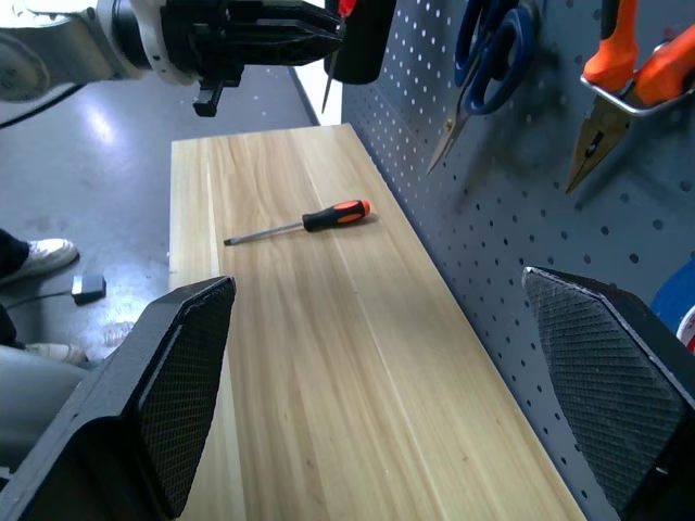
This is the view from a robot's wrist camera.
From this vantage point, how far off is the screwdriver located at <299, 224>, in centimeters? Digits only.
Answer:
51.9
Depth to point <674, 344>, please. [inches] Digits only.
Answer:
2.6
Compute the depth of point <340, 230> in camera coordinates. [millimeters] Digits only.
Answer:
522
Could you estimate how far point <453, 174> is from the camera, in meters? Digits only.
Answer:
0.419
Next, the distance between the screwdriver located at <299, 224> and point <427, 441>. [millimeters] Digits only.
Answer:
287
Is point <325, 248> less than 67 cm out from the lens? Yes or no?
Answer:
Yes.
